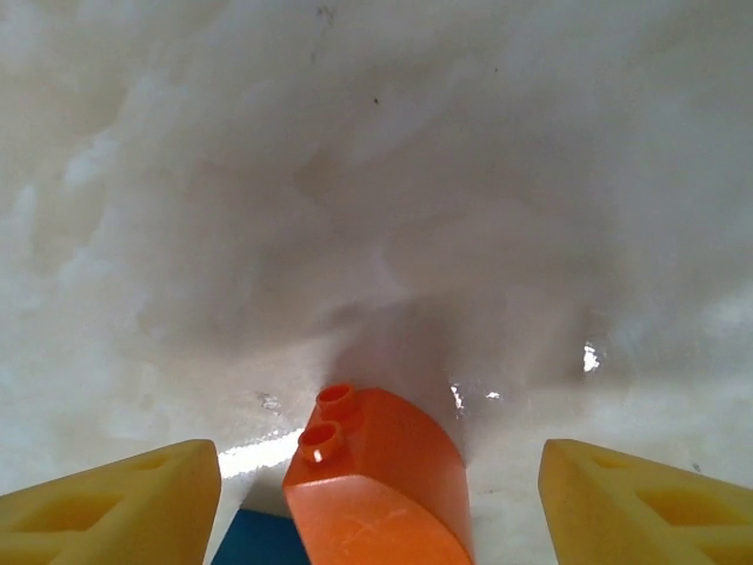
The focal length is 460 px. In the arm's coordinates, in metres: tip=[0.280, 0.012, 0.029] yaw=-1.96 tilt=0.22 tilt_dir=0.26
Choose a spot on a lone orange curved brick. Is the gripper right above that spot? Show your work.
Lone orange curved brick: pixel (382, 483)
Spot straight below the gripper: (379, 462)
Gap right in the image: about 0.002 m
Gap up in the image: about 0.003 m
Image right, in the arm's axes = (cos(yaw), sin(yaw)) = (cos(-1.96), sin(-1.96)) = (-0.379, -0.925)
Image up, in the arm's axes = (-sin(yaw), cos(yaw)) = (0.925, -0.379)
Move = gap right * image right + gap up * image up = 0.002 * (-0.379, -0.925) + 0.003 * (0.925, -0.379) = (0.002, -0.003) m
Goal = tip + move = (0.280, 0.012) + (0.002, -0.003) = (0.282, 0.009) m
Length of the move = sqrt(0.002^2 + (-0.003)^2) = 0.004 m
Lined up (within 0.02 m)? 0.004 < 0.02, so yes
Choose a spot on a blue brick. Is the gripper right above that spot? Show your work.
Blue brick: pixel (261, 540)
Spot straight below the gripper: (379, 462)
Gap right in the image: about -0.032 m
Gap up in the image: about -0.037 m
Image right, in the arm's axes = (cos(yaw), sin(yaw)) = (cos(-1.96), sin(-1.96)) = (-0.379, -0.925)
Image up, in the arm's axes = (-sin(yaw), cos(yaw)) = (0.925, -0.379)
Move = gap right * image right + gap up * image up = -0.032 * (-0.379, -0.925) + (-0.037) * (0.925, -0.379) = (-0.022, 0.044) m
Goal = tip + move = (0.280, 0.012) + (-0.022, 0.044) = (0.258, 0.056) m
Length of the move = sqrt((-0.022)^2 + 0.044^2) = 0.049 m
Lined up (within 0.02 m)? 0.049 >= 0.02, so no
